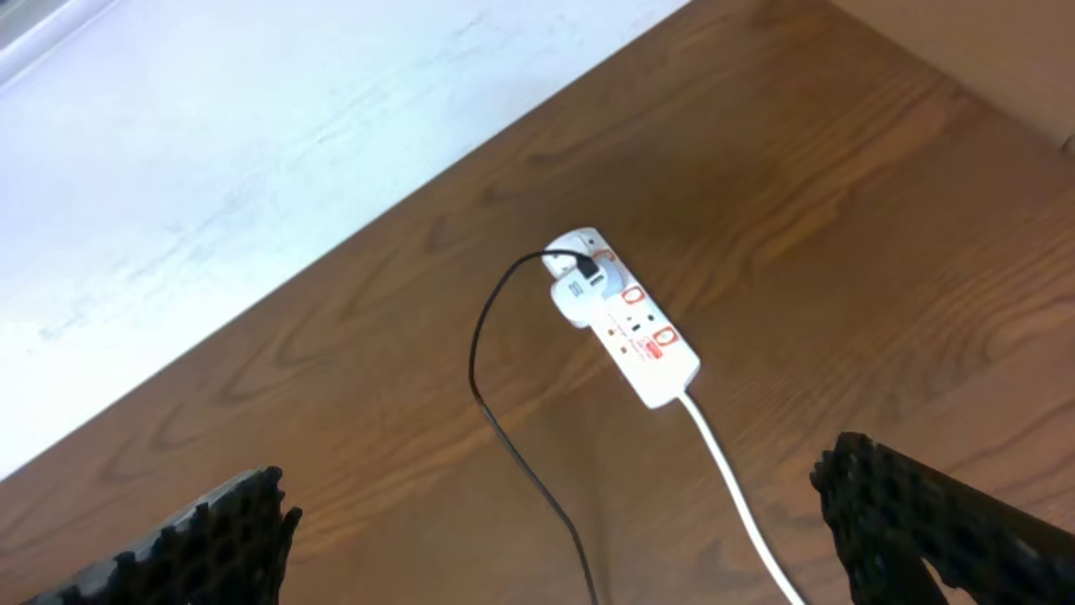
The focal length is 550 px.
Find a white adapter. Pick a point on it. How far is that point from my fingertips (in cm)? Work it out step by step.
Where the fingertips would meet: pixel (531, 500), depth ≈ 9.5 cm
White adapter: pixel (602, 301), depth ≈ 52.4 cm
Forward = object depth − fingertip depth = 52.4 − 9.5 = 42.9 cm
Right of the fingertips ≈ 6.7 cm
Down from the fingertips ≈ -3.3 cm
Straight-line distance = √(forward² + right² + down²) = √(42.9² + 6.7² + (-3.3)²) = 43.5 cm
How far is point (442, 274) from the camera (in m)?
0.66
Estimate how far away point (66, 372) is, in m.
0.69
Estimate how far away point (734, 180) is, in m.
0.59
